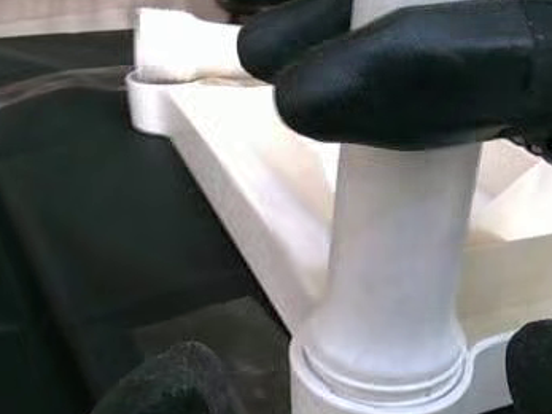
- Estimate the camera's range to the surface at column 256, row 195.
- 29.2 cm
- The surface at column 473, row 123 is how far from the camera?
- 11.9 cm
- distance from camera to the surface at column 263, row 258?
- 27.7 cm
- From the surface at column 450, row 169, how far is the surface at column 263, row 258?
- 13.8 cm
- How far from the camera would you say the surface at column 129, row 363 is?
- 24.5 cm
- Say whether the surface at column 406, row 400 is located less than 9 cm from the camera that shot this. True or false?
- false
